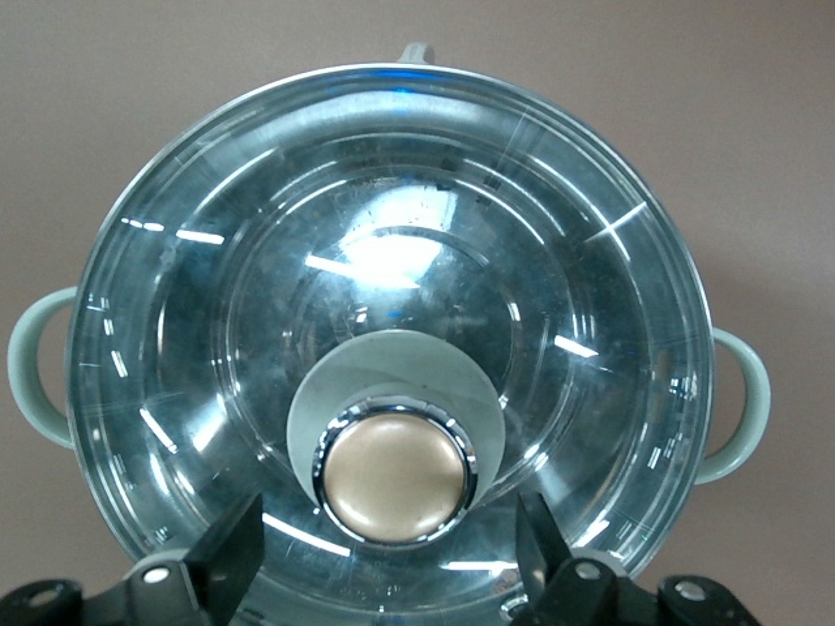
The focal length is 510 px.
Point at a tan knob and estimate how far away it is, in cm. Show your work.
Position in the image: (394, 476)
Opposite edges: (334, 517), (454, 437)
Span in pixels = √((454 - 334)² + (517 - 437)²) = 144 px
Actual span ≈ 3.9 cm
Distance = focal length · actual span / span in pixels = 510 · 3.9 / 144 = 13.8 cm
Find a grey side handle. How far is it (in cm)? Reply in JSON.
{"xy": [758, 402], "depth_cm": 21.3}
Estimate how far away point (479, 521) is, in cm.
22.9
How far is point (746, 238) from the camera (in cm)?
31.8
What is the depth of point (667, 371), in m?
0.202
